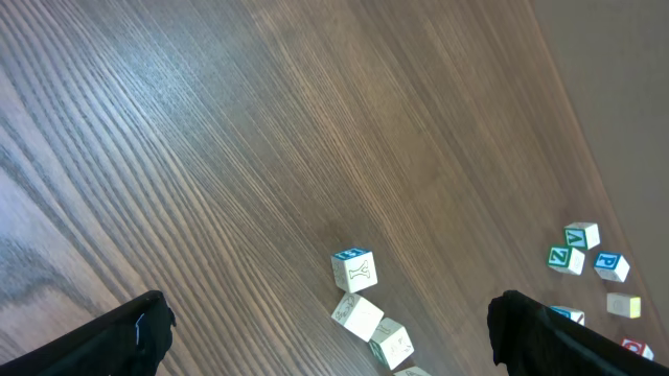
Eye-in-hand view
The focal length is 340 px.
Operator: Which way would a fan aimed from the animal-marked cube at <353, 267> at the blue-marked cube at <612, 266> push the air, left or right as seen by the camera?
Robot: right
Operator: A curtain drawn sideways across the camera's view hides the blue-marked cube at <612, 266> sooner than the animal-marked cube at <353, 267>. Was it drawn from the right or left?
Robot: right
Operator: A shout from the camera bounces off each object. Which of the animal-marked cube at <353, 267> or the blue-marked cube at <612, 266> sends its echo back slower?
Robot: the blue-marked cube
